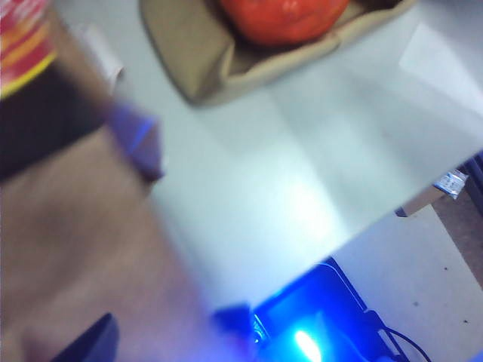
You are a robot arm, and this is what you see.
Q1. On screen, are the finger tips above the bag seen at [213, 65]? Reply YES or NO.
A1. NO.

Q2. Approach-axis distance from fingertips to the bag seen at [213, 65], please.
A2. 15.7 centimeters.

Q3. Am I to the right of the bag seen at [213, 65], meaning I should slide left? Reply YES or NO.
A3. YES.

